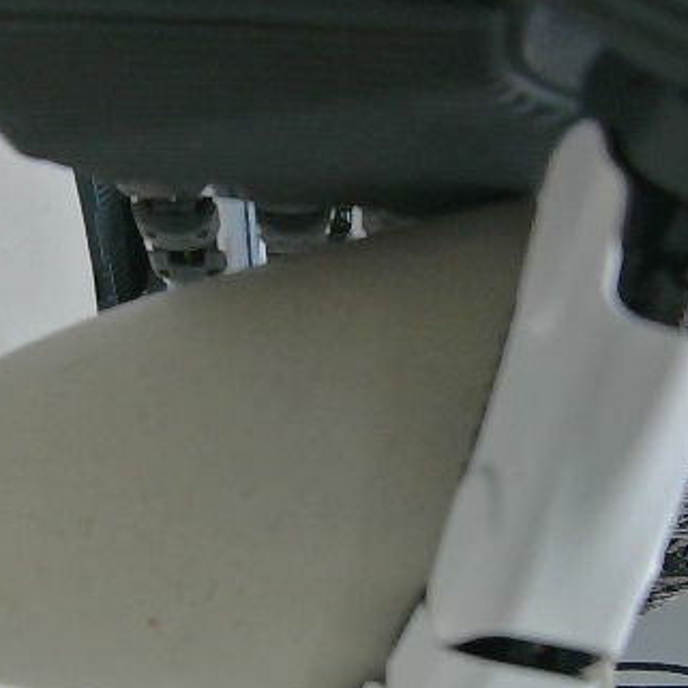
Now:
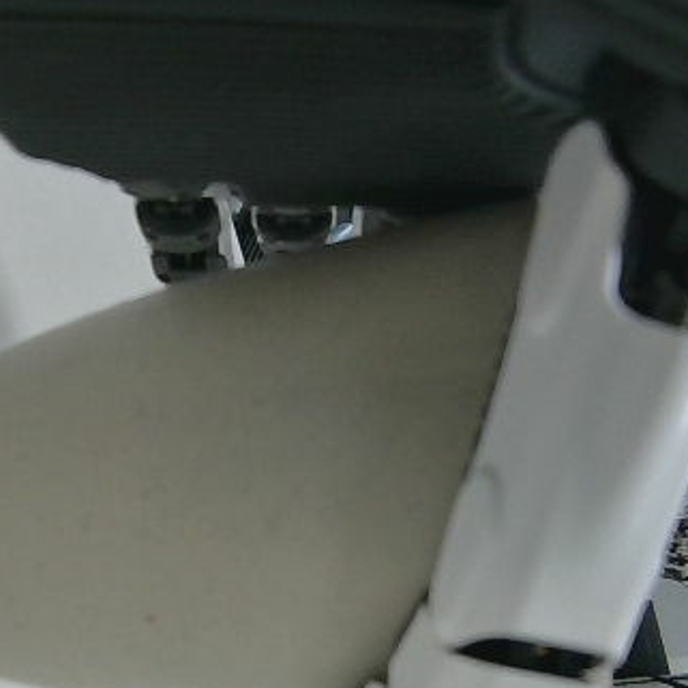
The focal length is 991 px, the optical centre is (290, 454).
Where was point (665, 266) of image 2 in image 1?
on the gripper
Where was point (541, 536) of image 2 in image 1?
moved
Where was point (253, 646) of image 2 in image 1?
moved
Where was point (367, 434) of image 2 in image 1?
moved
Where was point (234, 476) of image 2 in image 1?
moved
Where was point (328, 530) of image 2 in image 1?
moved
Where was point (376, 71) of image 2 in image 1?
on the gripper
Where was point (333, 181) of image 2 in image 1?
on the gripper
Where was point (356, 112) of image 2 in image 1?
on the gripper
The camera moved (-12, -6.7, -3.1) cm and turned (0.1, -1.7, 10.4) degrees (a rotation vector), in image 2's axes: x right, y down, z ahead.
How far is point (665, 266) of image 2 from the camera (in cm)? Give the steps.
Same point in image 1: it moves with the camera, so can't triangulate
Depth ≈ 7.6 cm
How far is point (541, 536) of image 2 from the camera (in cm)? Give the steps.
Same point in image 1: it moved, so can't triangulate
Depth ≈ 8.7 cm
